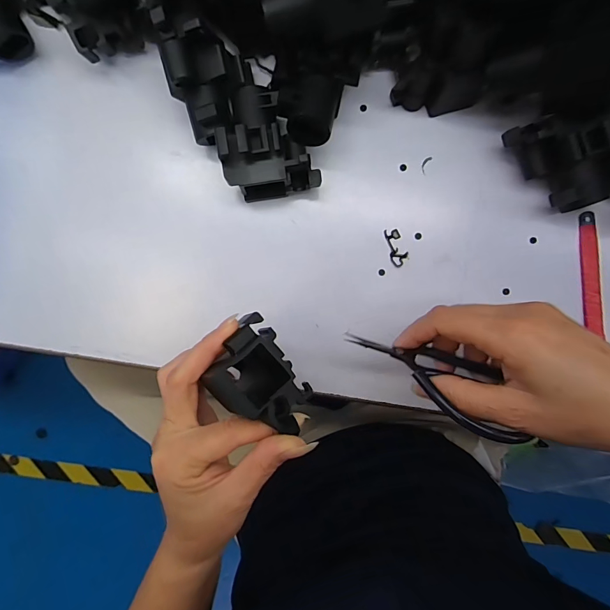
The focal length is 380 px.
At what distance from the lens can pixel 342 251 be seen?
0.296 m

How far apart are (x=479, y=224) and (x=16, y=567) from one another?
1.491 meters

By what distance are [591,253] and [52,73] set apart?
434 millimetres

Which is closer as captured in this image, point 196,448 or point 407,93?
point 196,448

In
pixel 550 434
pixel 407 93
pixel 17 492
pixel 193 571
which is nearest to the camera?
pixel 550 434

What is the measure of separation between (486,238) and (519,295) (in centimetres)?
5.1

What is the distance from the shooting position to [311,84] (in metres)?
0.244

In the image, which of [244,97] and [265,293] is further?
[265,293]

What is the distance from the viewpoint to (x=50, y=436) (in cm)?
102.9

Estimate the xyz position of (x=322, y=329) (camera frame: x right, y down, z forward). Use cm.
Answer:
(1.4, 1.9, 29.8)

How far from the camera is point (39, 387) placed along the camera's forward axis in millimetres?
989

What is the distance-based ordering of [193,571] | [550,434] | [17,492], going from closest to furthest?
[550,434]
[193,571]
[17,492]

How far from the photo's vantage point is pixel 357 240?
29.5 centimetres

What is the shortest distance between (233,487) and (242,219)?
0.190 m

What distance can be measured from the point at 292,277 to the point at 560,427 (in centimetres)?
19.5

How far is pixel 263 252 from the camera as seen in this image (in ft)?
0.978

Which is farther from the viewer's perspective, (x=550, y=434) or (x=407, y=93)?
(x=407, y=93)

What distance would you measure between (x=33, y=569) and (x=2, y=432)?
1.440 feet

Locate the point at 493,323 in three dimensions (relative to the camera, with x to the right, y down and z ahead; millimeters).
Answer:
(100, 10, 199)

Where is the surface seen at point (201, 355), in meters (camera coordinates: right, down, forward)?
(-0.058, 0.028, 0.211)

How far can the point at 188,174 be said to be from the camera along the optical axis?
294 mm

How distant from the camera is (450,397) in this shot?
0.213 metres

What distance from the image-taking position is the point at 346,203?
0.294m
